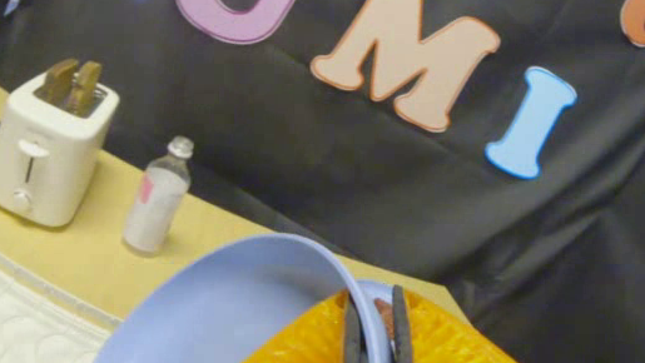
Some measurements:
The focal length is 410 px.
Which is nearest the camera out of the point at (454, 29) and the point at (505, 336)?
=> The point at (454, 29)
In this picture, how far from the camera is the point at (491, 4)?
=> 84.5 centimetres
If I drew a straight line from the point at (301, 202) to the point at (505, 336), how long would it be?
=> 81.1 centimetres
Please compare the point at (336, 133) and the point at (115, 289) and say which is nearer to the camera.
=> The point at (115, 289)
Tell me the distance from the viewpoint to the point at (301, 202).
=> 97.3 centimetres
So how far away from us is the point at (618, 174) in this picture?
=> 99.5 centimetres
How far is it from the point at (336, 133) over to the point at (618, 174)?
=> 85.3 centimetres
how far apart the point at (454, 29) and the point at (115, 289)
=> 89.7 centimetres
